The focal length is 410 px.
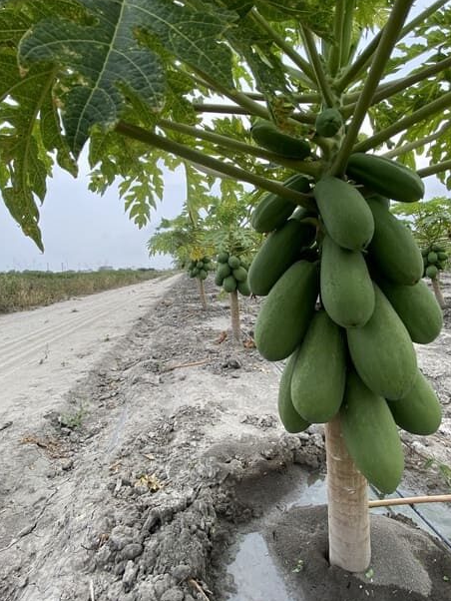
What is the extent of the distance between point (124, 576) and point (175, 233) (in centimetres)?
881

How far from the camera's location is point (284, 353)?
3.98 ft

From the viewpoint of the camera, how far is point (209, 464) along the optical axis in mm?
2229

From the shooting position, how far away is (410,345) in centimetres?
106

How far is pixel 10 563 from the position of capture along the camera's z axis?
1.95m

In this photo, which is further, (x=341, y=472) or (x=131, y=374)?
(x=131, y=374)

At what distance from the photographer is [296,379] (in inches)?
45.4

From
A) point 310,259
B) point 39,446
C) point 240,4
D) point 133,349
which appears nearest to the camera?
point 240,4

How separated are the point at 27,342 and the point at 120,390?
441 centimetres

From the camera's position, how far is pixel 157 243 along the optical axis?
10303 millimetres

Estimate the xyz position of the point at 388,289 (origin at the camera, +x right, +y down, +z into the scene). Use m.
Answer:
(0.48, -0.04, 1.21)

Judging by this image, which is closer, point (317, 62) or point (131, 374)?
point (317, 62)

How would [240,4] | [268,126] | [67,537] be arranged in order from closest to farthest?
[240,4]
[268,126]
[67,537]

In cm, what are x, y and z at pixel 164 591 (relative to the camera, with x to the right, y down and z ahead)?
(-21, 101, 148)

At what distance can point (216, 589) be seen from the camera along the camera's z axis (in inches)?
62.8

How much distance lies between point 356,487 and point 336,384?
458 millimetres

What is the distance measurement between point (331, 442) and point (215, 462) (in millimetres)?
1093

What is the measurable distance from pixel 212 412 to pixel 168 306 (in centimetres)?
910

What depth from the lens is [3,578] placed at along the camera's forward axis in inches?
73.4

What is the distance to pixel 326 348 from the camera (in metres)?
1.15

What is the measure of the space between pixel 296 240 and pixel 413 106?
93 cm

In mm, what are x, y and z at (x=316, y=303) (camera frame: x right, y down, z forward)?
(293, 10, 1313)
